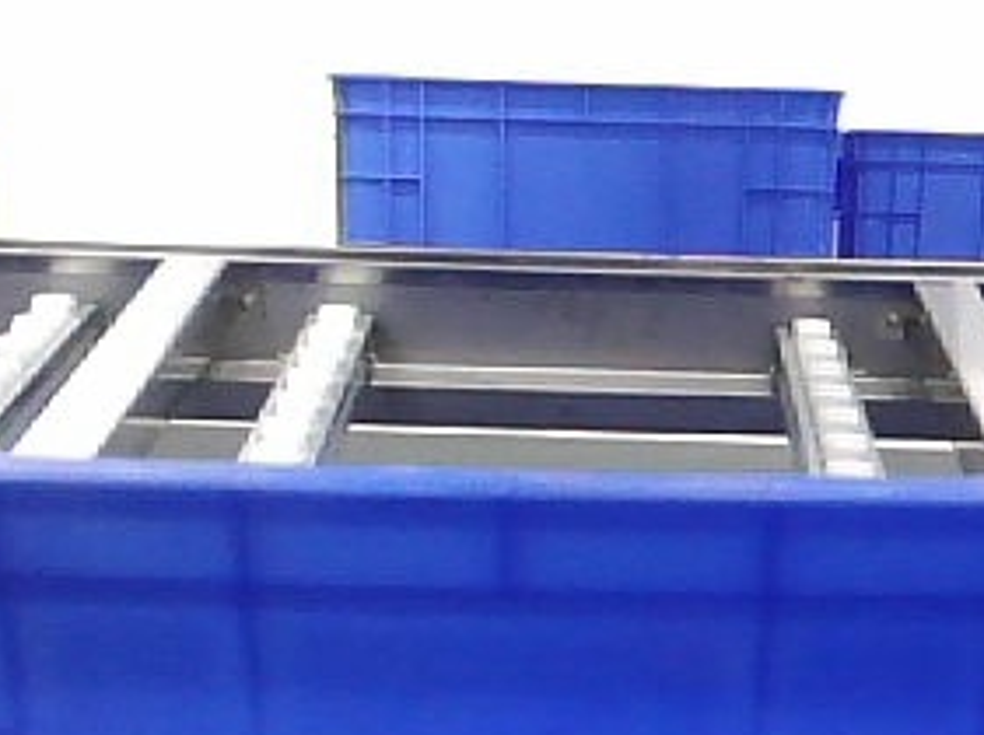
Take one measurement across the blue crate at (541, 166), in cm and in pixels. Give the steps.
True span ≈ 41.9 cm
Opposite edges: (342, 159), (832, 176)
Apparent span = √((832 - 342)² + (176 - 159)²) = 490 px
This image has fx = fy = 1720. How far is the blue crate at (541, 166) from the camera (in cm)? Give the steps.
Depth = focal length × true span / apparent span = 1720 × 41.9 / 490 = 147.1 cm
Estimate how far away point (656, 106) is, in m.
1.466
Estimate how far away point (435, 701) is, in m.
0.473
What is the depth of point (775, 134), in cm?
147.5
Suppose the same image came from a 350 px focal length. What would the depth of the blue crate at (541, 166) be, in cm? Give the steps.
Depth = focal length × true span / apparent span = 350 × 41.9 / 490 = 29.9 cm
